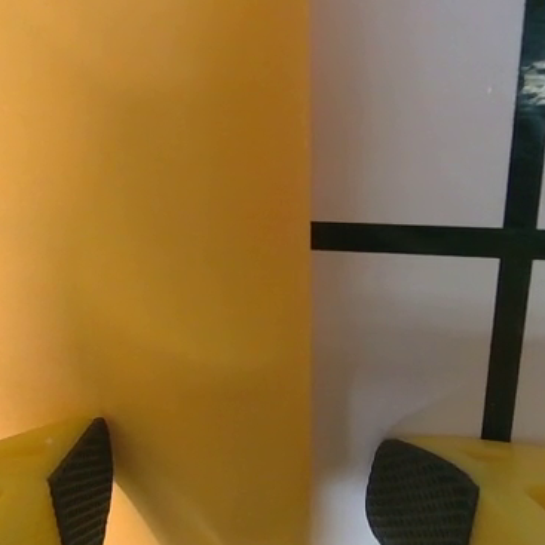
Check the wrist cam and decide if the hand goes up or down to aim at the thin orange-yellow paper sheet located at <40, 67>.
A) down B) up

B

Must the end effector translate rightward to align with the thin orange-yellow paper sheet located at <40, 67>?
A) Yes B) No

B

